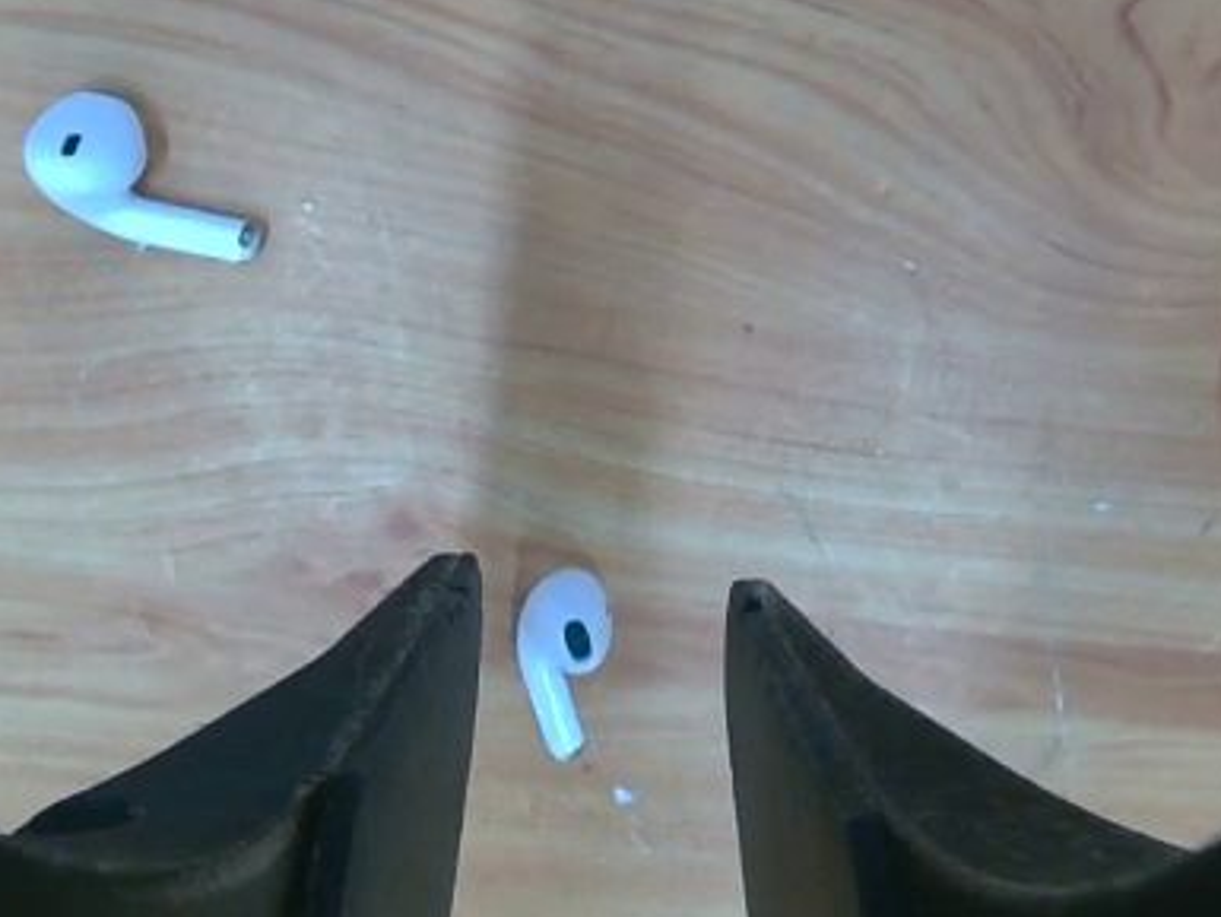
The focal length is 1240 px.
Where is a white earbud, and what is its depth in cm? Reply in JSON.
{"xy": [84, 147], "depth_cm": 16.5}
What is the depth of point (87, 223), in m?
0.179
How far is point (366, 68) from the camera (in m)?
0.174
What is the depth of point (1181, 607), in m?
0.197
